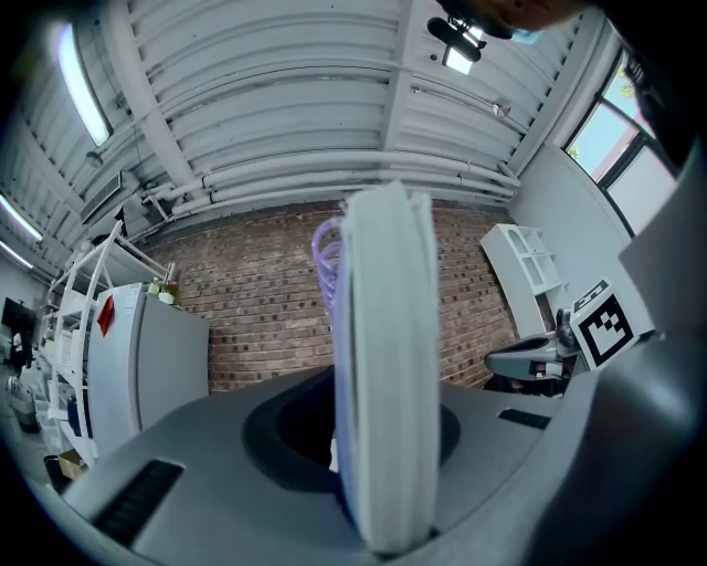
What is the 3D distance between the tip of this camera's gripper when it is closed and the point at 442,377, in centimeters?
113.3

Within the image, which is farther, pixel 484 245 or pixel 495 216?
pixel 495 216

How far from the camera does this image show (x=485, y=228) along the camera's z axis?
5.082 ft

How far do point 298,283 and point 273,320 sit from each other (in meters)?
0.291

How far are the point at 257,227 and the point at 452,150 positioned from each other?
2.202m

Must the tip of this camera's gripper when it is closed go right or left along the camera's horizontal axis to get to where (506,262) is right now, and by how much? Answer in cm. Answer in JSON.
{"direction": "right", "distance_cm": 129.2}

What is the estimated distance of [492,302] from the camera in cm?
117.2

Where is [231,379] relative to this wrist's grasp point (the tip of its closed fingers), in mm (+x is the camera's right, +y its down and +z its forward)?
(-744, 539, 697)

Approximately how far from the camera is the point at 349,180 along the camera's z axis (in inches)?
50.90

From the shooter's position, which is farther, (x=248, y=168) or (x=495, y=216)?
(x=495, y=216)

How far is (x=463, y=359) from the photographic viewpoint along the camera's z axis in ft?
3.176

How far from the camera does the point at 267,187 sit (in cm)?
114.4

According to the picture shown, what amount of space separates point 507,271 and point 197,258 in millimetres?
2625

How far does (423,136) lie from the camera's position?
128.8 centimetres

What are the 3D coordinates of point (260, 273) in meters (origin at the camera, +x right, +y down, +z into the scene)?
(-0.654, -0.067, 1.104)

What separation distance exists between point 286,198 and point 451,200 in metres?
1.787

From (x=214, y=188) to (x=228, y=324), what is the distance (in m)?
1.117

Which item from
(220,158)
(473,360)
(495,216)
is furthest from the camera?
(495,216)

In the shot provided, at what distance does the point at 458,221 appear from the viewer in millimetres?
1521

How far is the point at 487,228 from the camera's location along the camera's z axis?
155.3 cm

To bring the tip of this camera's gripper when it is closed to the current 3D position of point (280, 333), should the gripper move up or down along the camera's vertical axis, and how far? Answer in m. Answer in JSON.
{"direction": "down", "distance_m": 0.256}

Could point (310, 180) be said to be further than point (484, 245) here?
No

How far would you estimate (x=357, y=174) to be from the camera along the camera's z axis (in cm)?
123.1

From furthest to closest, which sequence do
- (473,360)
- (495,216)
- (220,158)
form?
(495,216) > (220,158) > (473,360)

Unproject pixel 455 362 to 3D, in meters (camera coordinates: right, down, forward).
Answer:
(0.699, 0.534, 0.960)

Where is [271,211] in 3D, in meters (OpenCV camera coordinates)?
(-0.727, -0.644, 1.356)

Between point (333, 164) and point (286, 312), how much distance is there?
1.178m
